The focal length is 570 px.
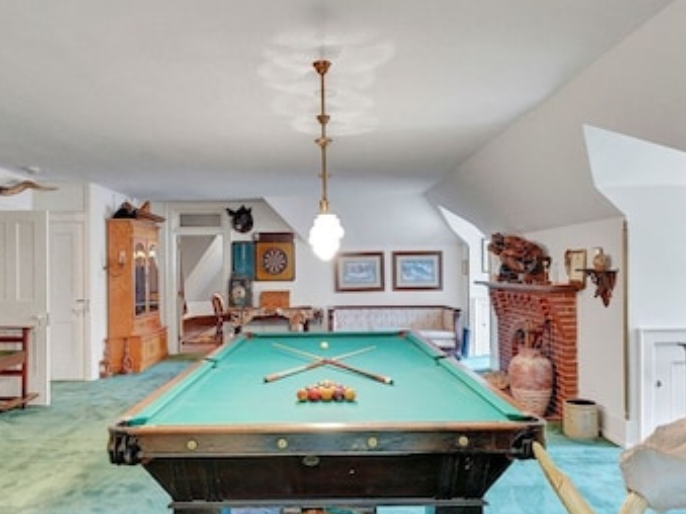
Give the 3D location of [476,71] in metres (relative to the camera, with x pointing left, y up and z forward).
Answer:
(-0.72, 1.00, 3.14)

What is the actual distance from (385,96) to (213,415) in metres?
2.25

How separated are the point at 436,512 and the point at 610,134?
2.65m

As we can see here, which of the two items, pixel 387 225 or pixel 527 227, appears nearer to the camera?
pixel 527 227

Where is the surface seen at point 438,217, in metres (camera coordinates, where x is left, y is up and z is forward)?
(-1.40, 0.58, 8.52)

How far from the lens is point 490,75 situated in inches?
127

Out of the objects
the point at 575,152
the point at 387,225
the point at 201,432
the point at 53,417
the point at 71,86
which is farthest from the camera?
the point at 387,225

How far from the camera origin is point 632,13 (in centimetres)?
243

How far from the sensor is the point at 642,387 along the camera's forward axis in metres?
4.04

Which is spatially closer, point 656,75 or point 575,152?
point 656,75

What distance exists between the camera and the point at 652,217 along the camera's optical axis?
408 cm

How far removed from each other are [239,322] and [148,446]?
21.9 ft

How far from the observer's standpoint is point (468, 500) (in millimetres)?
2107

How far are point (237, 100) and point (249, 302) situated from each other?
18.6ft

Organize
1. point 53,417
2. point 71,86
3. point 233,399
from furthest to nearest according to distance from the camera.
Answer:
point 53,417 > point 71,86 > point 233,399

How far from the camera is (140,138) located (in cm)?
456

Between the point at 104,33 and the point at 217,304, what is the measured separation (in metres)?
6.19

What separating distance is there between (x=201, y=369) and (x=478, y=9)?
2.15 metres

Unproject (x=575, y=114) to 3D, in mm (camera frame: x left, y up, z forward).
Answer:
(-1435, 879, 3593)

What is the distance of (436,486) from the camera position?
2068 millimetres

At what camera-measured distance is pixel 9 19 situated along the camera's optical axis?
2365 millimetres

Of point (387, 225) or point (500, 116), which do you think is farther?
point (387, 225)

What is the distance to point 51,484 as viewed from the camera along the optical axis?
3.44m
